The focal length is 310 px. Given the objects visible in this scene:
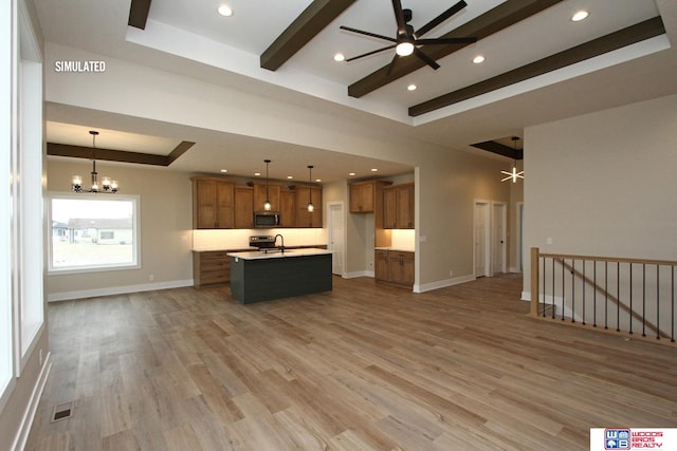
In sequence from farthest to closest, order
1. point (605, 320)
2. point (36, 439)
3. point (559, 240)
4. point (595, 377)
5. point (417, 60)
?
1. point (559, 240)
2. point (605, 320)
3. point (417, 60)
4. point (595, 377)
5. point (36, 439)

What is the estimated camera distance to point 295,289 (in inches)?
249

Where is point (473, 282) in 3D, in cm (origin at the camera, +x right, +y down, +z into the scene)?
(330, 140, 770)

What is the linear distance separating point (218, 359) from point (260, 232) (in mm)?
5621

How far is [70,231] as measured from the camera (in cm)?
645

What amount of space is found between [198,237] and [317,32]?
6.13 metres

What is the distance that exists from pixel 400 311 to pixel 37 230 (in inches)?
182

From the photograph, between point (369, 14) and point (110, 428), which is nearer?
point (110, 428)

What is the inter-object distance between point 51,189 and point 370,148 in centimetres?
625

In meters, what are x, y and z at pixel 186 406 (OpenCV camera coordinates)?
(-1.21, 1.44, 2.51)

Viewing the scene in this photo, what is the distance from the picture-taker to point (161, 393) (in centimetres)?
270

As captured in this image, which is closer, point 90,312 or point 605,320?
point 605,320

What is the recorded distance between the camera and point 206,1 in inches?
111

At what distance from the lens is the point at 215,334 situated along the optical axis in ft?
13.7

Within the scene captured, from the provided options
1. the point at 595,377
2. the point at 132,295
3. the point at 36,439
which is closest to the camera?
the point at 36,439

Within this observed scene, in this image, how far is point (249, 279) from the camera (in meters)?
5.76

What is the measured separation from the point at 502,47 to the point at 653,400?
3643 mm

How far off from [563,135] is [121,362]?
7.00 m

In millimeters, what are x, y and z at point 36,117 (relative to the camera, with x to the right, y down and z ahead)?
(-2518, -900, 2625)

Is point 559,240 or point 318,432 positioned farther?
point 559,240

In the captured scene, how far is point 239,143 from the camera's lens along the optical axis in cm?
467

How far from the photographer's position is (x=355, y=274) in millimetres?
8953

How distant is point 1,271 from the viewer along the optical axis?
5.43 feet
